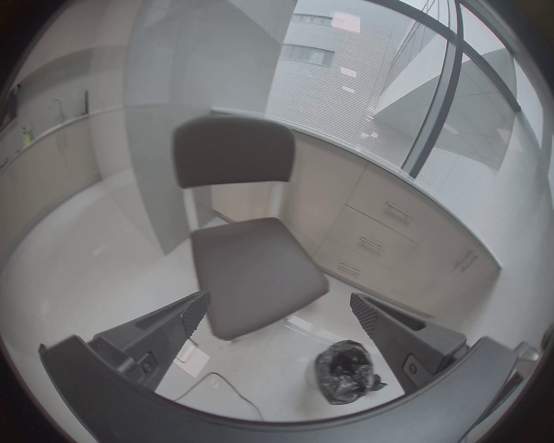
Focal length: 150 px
[INFO] distance from camera to the point at <287, 288>: 15.8 in
[INFO] distance from camera to the point at <211, 166>: 15.0 in
[INFO] distance from camera to the point at <362, 181>: 22.4 in
[INFO] distance from camera to the point at <171, 186>: 25.8 in
[INFO] distance from camera to the point at <302, 274>: 17.7 in
[INFO] distance from camera to the point at <182, 267>: 31.0 in
[INFO] measured depth of the point at <230, 100>: 27.8 in
[INFO] range the point at <287, 288> to the point at <230, 100>: 39.5 in
